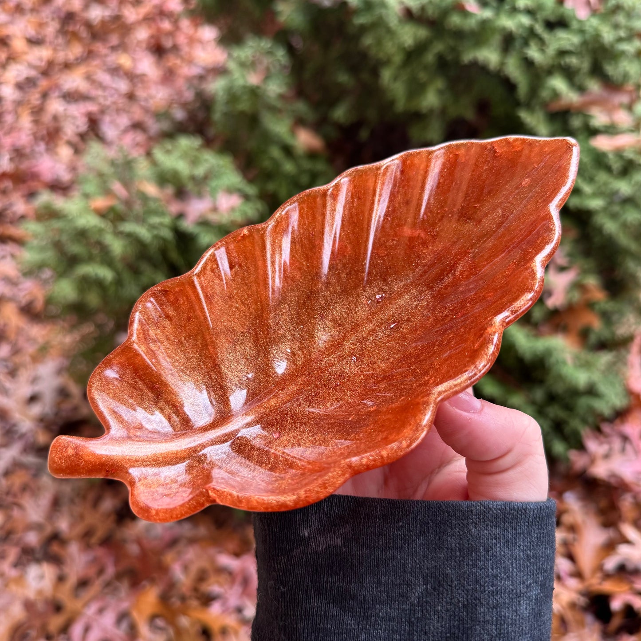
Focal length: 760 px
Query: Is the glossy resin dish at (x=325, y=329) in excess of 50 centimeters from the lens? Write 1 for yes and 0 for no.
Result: 0
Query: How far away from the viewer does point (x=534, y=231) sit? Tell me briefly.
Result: 19.6 centimeters, roughly.
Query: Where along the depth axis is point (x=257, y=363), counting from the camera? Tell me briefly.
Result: 21.1 centimeters or so.
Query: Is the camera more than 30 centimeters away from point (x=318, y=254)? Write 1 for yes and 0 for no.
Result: 0
